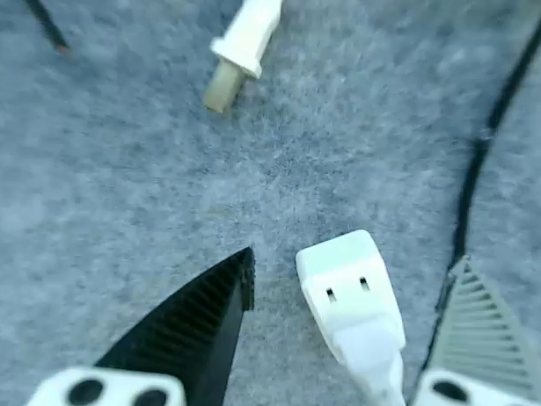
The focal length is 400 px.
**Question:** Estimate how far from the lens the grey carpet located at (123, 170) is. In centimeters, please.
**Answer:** About 14.1 centimeters

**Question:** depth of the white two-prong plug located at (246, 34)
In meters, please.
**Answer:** About 0.111 meters

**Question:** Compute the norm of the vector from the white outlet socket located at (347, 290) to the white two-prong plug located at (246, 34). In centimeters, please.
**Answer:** About 8.2 centimeters

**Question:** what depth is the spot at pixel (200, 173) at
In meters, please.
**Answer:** About 0.141 meters

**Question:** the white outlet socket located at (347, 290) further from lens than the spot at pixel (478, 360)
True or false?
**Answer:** True

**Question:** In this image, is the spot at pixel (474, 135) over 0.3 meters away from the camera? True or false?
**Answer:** False

